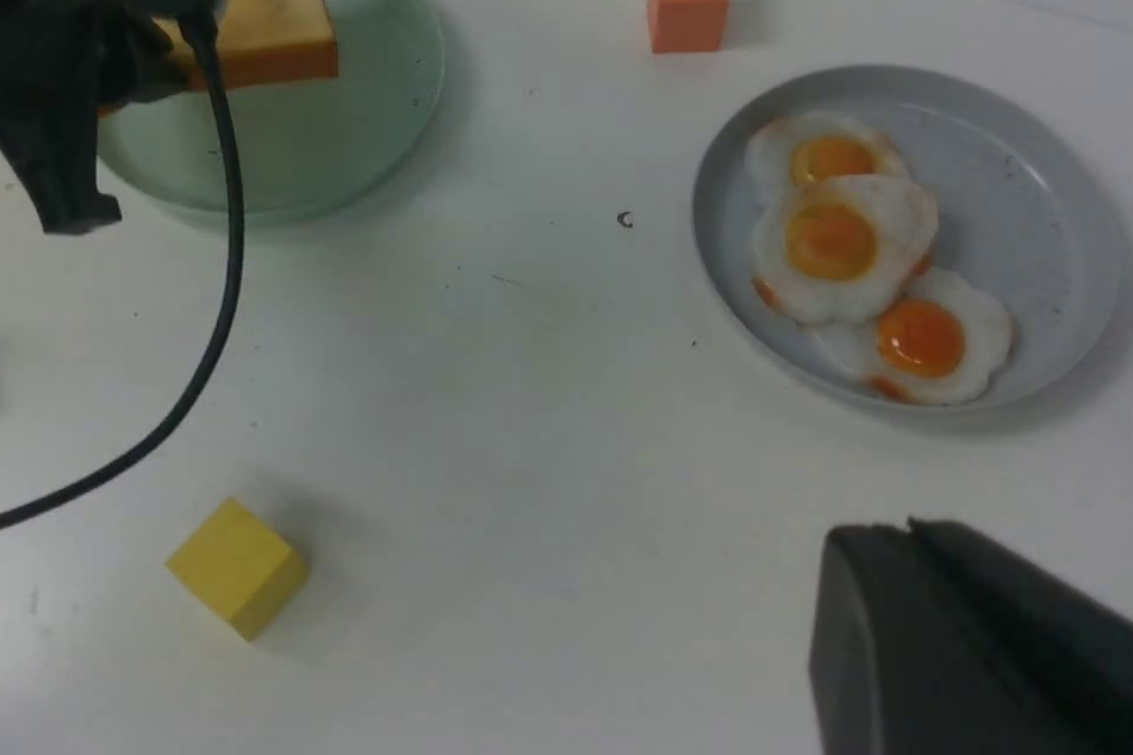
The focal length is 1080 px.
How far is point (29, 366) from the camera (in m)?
0.49
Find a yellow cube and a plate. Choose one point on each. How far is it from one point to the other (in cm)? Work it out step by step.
Yellow cube: at (236, 566), depth ≈ 40.9 cm
Plate: at (1031, 241), depth ≈ 50.4 cm
Gap across the image ≈ 37.3 cm
Depth gap = 50.4 - 40.9 = 9.5 cm
Straight-line distance = √(gap across the image² + depth gap²) = √(37.3² + 9.5²) = 38.5 cm
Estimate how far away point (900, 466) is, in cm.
45.5
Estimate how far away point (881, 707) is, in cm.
8.3
